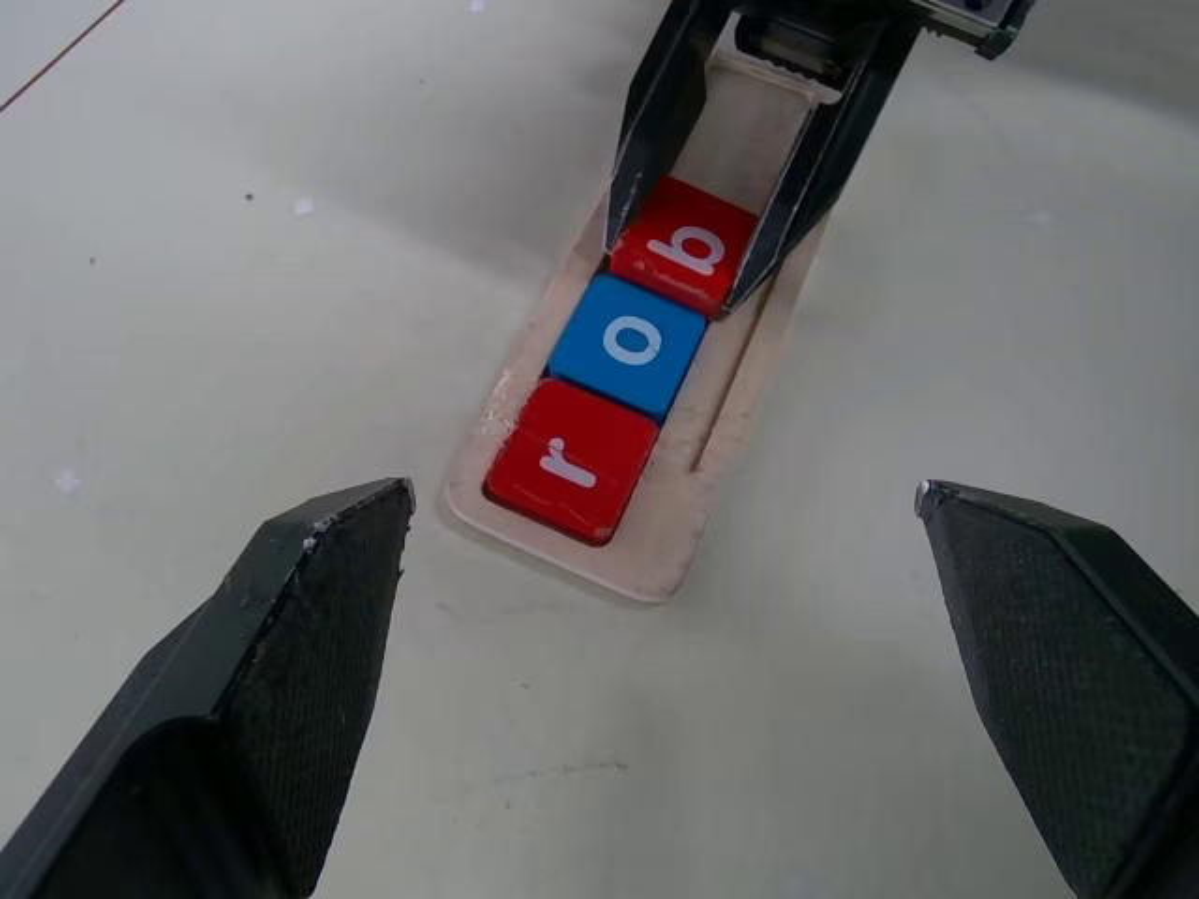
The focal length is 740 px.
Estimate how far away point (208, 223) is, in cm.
20.1
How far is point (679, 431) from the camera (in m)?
0.179
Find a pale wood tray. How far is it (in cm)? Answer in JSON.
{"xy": [739, 145], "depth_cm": 21.3}
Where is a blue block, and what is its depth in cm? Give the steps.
Location: (626, 347)
Edge pixels: (570, 320), (687, 372)
Size in the image = √((687 - 570)² + (372 - 320)²) = 128 px
Real size ≈ 3.1 cm
Depth = focal length · real size / size in the image = 740 · 3.1 / 128 = 17.9 cm
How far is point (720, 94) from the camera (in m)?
0.219
